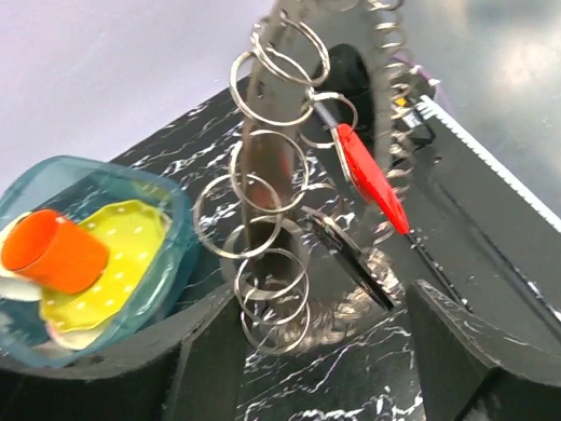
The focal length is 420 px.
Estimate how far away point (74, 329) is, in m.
0.516
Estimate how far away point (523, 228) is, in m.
0.431
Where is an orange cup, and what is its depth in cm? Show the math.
Pixel: (48, 248)
Edge pixels: (13, 229), (95, 280)
Span in pixels = √((95 − 13)² + (280 − 229)²) = 97 px
True span ≈ 11.6 cm
Distance = focal length × true span ÷ span in pixels = 420 × 11.6 ÷ 97 = 50.2 cm
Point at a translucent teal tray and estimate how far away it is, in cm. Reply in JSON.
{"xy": [76, 187], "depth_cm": 70.6}
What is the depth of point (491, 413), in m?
0.069
